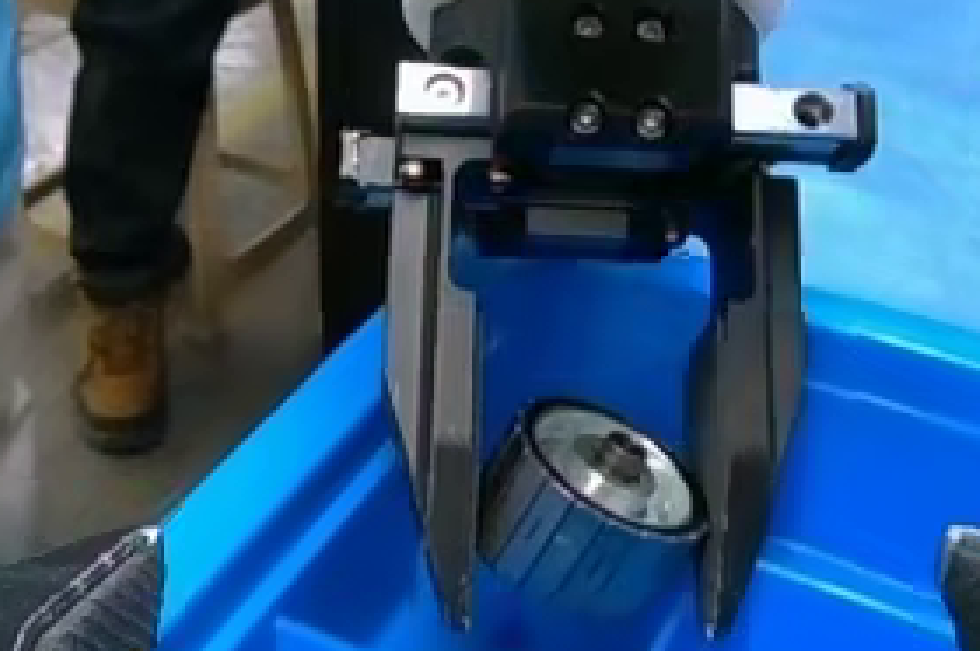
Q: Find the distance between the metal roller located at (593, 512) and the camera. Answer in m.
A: About 0.216 m from the camera.
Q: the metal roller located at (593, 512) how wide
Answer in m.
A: The metal roller located at (593, 512): about 0.035 m.
